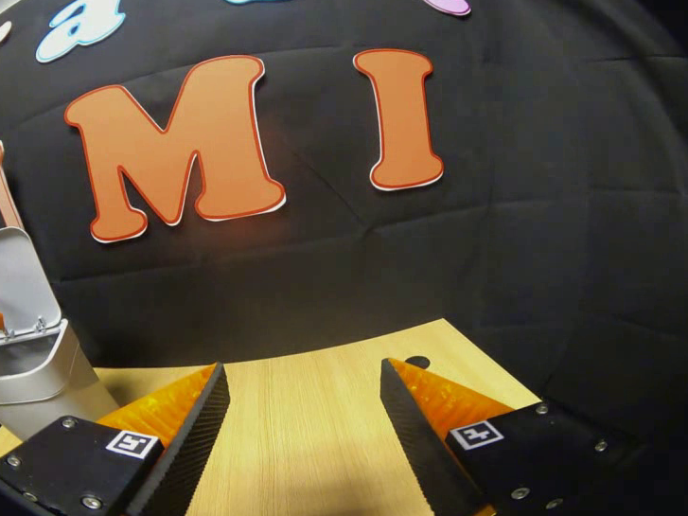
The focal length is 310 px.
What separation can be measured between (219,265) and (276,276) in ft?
0.329

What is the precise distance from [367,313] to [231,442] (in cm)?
36.6

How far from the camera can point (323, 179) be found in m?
0.465

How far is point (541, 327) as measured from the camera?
2.320 feet

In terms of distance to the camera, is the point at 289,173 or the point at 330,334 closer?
the point at 289,173

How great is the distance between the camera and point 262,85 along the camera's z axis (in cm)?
38.7

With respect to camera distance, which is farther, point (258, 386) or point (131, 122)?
point (258, 386)

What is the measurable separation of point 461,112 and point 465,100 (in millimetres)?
32

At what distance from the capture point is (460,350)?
0.548m

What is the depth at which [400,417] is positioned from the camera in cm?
10.9

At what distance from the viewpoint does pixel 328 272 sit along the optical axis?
52.9 centimetres

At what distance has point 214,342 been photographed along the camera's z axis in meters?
0.529

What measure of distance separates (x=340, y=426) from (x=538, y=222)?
2.050 feet

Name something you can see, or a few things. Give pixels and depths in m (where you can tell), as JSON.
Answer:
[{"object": "wooden table", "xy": [300, 456], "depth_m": 0.341}, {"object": "bin", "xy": [30, 372]}]

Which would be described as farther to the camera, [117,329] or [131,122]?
[117,329]

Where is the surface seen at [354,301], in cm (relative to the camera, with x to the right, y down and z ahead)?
(2.1, 9.3, 56.9)

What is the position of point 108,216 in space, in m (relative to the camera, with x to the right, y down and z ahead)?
(-0.382, -0.073, 0.383)

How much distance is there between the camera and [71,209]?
36.2 centimetres
